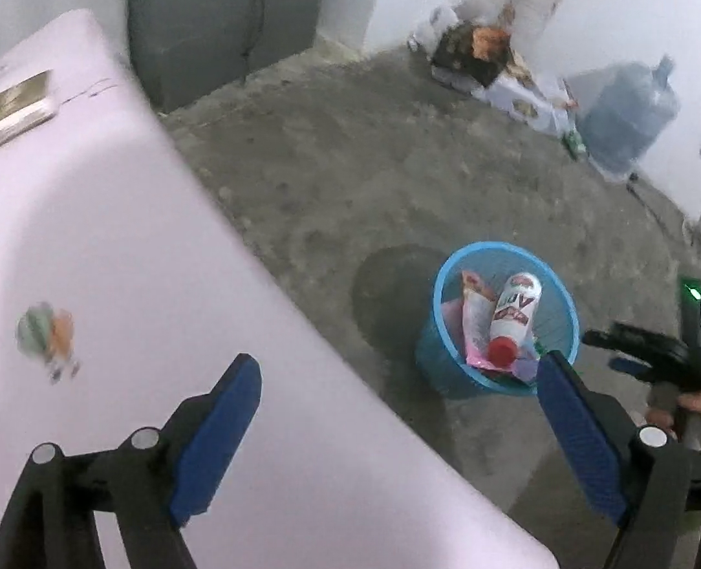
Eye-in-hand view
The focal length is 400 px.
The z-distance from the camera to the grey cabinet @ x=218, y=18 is 77.2 centimetres.
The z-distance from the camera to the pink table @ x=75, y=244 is 20.8 centimetres.
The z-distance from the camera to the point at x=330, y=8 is 108.3 centimetres.
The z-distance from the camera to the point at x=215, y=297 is 21.3 centimetres.
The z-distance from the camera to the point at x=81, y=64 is 29.6 centimetres.
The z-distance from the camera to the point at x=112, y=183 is 23.5 centimetres.
